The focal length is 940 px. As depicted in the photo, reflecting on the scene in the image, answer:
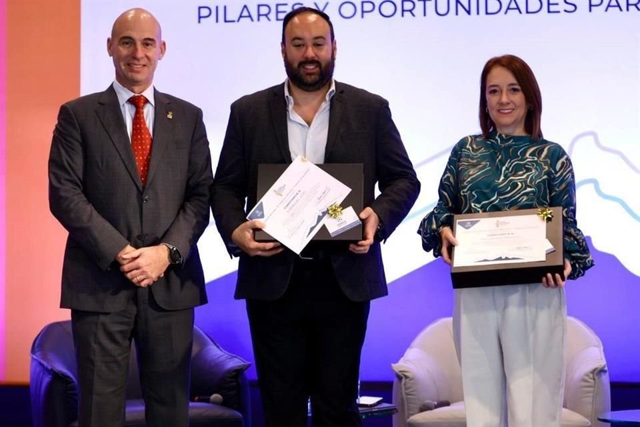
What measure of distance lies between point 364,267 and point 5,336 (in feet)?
10.6

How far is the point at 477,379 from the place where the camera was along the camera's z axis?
3520 millimetres

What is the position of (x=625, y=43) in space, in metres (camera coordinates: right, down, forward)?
(1.75, -0.97, 5.37)

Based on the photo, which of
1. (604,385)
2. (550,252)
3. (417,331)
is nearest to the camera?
(550,252)

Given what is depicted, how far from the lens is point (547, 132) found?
543 cm

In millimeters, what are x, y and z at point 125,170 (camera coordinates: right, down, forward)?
(-749, -166, 3619)

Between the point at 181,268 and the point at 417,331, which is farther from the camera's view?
the point at 417,331

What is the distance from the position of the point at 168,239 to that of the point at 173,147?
15.2 inches

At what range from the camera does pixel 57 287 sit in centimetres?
589

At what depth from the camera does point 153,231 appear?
3617 mm

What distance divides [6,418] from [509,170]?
380 centimetres

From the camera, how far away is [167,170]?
368cm

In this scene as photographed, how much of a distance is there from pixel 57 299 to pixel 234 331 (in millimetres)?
1143

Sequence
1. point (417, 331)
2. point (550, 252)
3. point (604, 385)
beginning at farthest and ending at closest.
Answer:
point (417, 331) > point (604, 385) > point (550, 252)

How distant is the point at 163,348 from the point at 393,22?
9.05 feet

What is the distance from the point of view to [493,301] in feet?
11.5

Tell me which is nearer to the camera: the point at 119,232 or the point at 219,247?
the point at 119,232

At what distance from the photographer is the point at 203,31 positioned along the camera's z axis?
5730 mm

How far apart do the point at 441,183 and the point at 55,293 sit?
122 inches

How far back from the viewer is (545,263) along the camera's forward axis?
3385 mm

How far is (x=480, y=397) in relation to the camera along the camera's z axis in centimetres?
353

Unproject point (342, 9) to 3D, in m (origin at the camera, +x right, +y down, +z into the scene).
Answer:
(0.13, -1.22, 5.61)

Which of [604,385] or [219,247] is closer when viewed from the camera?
[604,385]
